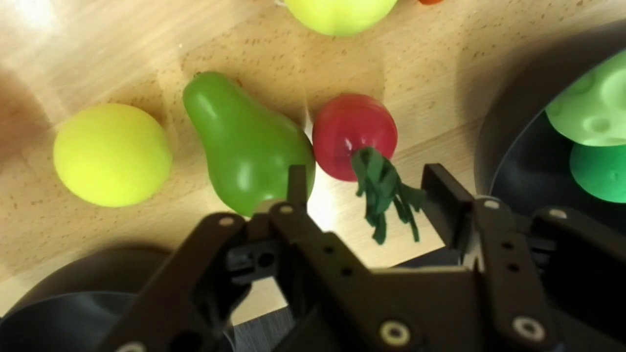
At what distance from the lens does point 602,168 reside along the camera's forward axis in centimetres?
21.4

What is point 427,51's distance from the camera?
0.22m

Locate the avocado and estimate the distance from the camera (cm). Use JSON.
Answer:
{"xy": [249, 152], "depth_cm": 18.6}

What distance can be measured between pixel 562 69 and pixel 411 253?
18.3cm

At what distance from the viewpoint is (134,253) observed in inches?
10.74

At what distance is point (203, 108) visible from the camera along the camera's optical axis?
0.637 feet

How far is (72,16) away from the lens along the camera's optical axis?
0.636ft

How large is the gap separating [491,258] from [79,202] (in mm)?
271

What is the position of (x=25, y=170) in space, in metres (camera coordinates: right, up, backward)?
(-0.193, 0.005, -0.241)

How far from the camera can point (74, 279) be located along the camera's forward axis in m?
0.24

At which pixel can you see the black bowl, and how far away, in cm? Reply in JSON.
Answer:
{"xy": [533, 166], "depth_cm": 26.4}

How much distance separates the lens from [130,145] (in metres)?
0.20

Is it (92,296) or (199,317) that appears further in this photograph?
(92,296)

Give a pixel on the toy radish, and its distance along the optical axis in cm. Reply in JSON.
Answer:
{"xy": [354, 131], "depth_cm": 19.1}

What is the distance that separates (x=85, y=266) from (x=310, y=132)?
184 millimetres

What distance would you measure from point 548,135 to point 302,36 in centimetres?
18.3

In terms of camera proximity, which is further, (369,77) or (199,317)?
(369,77)

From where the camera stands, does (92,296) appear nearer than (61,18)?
No

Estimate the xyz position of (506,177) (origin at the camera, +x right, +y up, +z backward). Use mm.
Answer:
(143, 0, -266)

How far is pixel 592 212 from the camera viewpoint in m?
0.26
